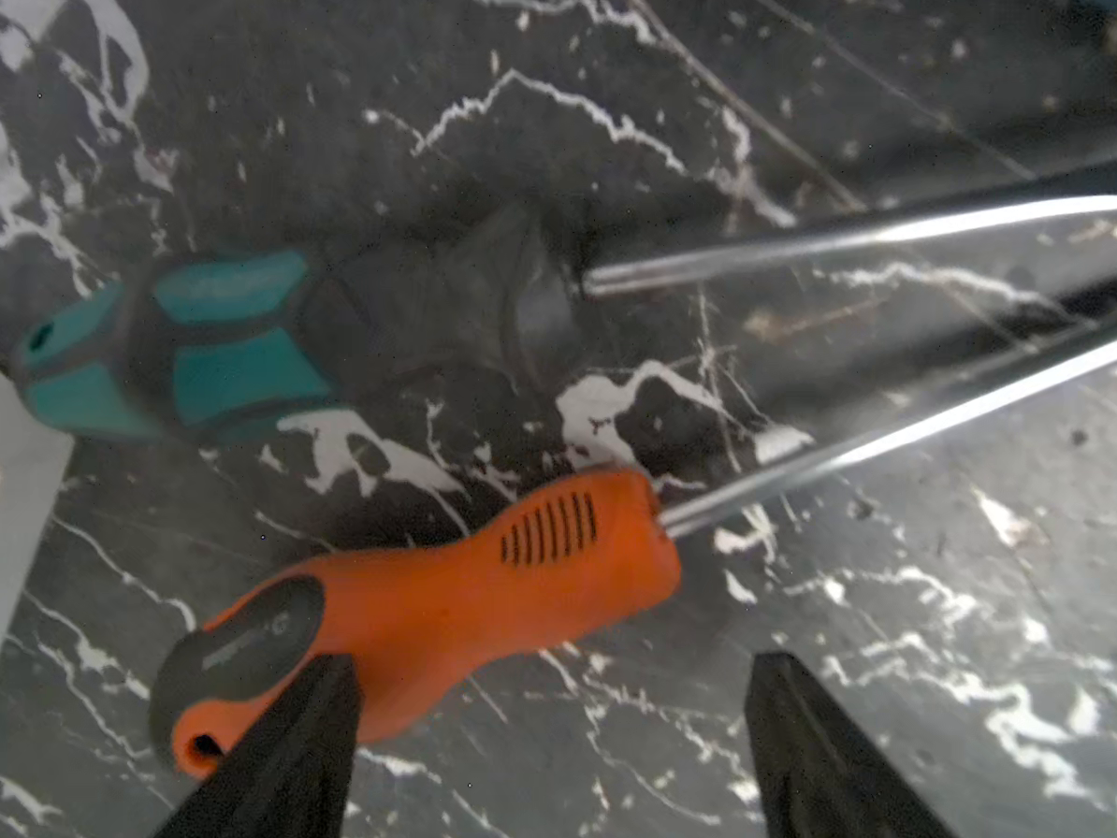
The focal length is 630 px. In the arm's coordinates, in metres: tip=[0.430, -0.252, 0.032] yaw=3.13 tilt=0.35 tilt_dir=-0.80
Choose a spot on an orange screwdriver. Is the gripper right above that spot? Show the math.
Orange screwdriver: pixel (456, 612)
Going straight down, the gripper lands at: (584, 605)
Offset right in the picture ≈ -0.016 m
Offset up in the picture ≈ 0.010 m
Picture right, in the arm's axes = (cos(yaw), sin(yaw)) = (cos(3.13), sin(3.13)) = (-1.000, 0.012)
Picture up, in the arm's axes = (-sin(yaw), cos(yaw)) = (-0.012, -1.000)
Move = offset right × picture right + offset up × picture up = -0.016 × (-1.000, 0.012) + 0.010 × (-0.012, -1.000) = (0.016, -0.010) m
Target = tip + move = (0.430, -0.252) + (0.016, -0.010) = (0.446, -0.262) m
Distance to move = √(0.016² + (-0.010)²) = 0.019 m
Lined up (within 0.02 m)? 0.019 < 0.02, so yes
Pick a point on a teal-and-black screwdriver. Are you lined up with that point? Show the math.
Teal-and-black screwdriver: pixel (224, 349)
Going straight down, the gripper lands at: (584, 605)
Offset right in the picture ≈ -0.047 m
Offset up in the picture ≈ 0.048 m
Picture right, in the arm's axes = (cos(yaw), sin(yaw)) = (cos(3.13), sin(3.13)) = (-1.000, 0.012)
Picture up, in the arm's axes = (-sin(yaw), cos(yaw)) = (-0.012, -1.000)
Move = offset right × picture right + offset up × picture up = -0.047 × (-1.000, 0.012) + 0.048 × (-0.012, -1.000) = (0.046, -0.049) m
Target = tip + move = (0.430, -0.252) + (0.046, -0.049) = (0.476, -0.301) m
Distance to move = √(0.046² + (-0.049)²) = 0.067 m
Lined up (within 0.02 m)? 0.067 ≥ 0.02, so no
